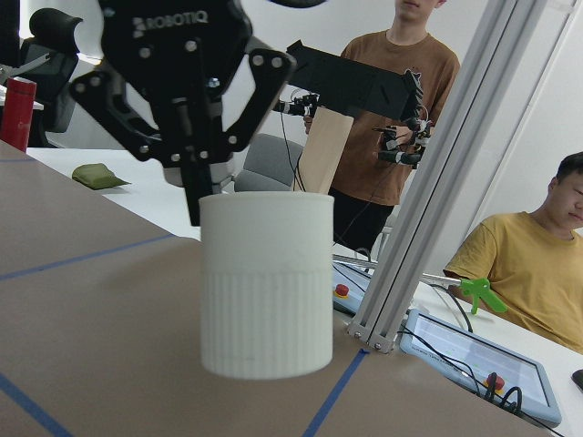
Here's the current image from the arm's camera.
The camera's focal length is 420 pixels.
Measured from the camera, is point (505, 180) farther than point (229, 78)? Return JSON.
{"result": true}

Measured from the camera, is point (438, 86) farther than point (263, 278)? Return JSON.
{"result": true}

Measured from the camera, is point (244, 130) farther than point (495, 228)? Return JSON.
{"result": false}

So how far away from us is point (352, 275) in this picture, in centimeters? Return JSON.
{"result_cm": 107.4}

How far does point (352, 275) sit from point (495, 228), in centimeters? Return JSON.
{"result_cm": 74.7}

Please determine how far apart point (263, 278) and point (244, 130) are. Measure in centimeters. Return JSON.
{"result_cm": 8.0}

